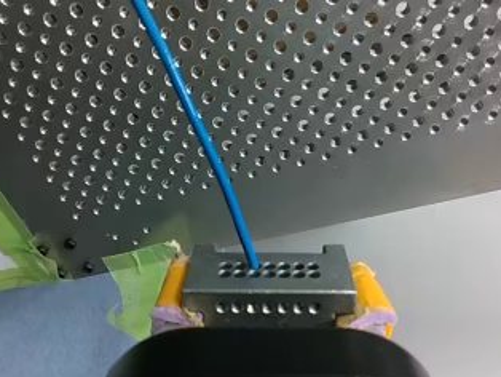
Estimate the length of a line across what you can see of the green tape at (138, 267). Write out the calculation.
Physical span ≈ 7.4 cm
Edges: (117, 326), (142, 248)
Span in the image = √((142 − 117)² + (326 − 248)²) = 82 px
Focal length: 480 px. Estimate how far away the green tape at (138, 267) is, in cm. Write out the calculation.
Depth = focal length × physical span / span in the image = 480 × 7.4 / 82 = 43.3 cm
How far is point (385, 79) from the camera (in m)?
0.332
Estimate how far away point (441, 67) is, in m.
0.324
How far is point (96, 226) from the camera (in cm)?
42.2
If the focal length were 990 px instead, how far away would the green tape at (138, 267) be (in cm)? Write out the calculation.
Depth = focal length × physical span / span in the image = 990 × 7.4 / 82 = 89.3 cm
